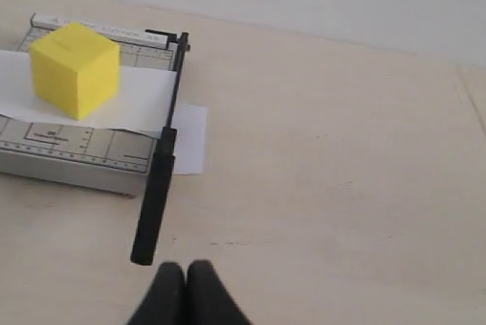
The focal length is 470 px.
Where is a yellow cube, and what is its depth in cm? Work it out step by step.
Pixel: (74, 59)
Edges: (30, 45), (115, 92)
Apparent size = √((115 - 30)² + (92 - 45)²) = 97 px
Real size ≈ 9.4 cm
Depth = focal length × real size / apparent size = 470 × 9.4 / 97 = 45.5 cm
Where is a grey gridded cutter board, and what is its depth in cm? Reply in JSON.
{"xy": [109, 160], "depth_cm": 43.4}
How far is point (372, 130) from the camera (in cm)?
57.0
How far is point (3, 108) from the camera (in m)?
0.46
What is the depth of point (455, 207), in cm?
50.4
